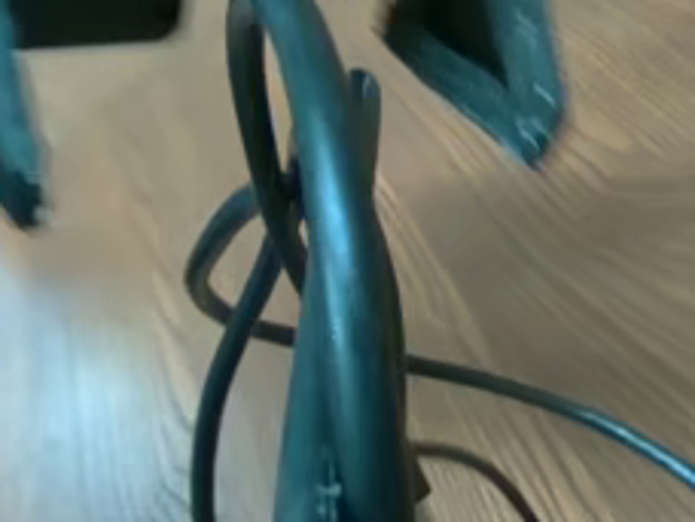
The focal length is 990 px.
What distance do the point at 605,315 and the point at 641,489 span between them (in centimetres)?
9.6

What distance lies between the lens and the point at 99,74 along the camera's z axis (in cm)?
93.5

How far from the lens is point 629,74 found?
572 mm

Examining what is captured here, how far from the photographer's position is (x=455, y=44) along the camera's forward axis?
0.216m

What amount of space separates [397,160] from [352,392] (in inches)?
22.23

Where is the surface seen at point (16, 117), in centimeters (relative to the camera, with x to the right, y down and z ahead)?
(-5.0, -2.2, 15.1)

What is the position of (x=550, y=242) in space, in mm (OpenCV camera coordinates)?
(106, -9, 514)

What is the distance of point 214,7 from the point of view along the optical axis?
95.9cm

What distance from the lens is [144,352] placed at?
642mm

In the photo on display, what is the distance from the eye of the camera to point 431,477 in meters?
0.451

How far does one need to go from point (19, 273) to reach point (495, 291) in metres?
0.457

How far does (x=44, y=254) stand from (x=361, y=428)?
77.8 cm

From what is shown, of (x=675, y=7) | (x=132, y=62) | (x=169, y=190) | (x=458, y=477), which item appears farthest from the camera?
(x=132, y=62)

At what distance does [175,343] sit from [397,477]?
1.861ft

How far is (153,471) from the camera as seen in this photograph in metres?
0.558

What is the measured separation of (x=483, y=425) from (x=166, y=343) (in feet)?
0.839

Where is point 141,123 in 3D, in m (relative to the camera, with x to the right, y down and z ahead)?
(-0.181, -0.121, 0.888)

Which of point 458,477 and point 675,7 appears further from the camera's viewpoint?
point 675,7

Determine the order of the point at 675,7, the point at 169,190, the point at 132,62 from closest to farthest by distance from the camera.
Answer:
the point at 675,7, the point at 169,190, the point at 132,62

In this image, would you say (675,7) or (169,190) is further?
(169,190)

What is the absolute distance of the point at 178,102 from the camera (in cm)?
87.9

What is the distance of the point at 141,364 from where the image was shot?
2.087 ft
